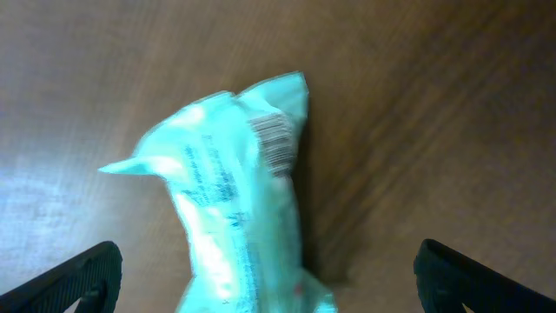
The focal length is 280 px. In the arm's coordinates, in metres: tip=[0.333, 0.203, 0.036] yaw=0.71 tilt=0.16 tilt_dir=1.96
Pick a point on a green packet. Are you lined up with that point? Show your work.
Green packet: at (219, 149)
Where the gripper would land: (275, 251)
Error right in the image ≈ -0.019 m
Error up in the image ≈ 0.035 m
Image right, in the arm's axes = (cos(yaw), sin(yaw)) = (cos(0.71), sin(0.71)) = (0.758, 0.652)
Image up, in the arm's axes = (-sin(yaw), cos(yaw)) = (-0.652, 0.758)
Move = error right · image right + error up · image up = -0.019 · (0.758, 0.652) + 0.035 · (-0.652, 0.758) = (-0.037, 0.014) m
New position = tip + move = (0.333, 0.203) + (-0.037, 0.014) = (0.296, 0.217) m
Length of the move = √((-0.037)² + 0.014²) = 0.040 m
Lined up (within 0.02 m)? 0.040 ≥ 0.02, so no
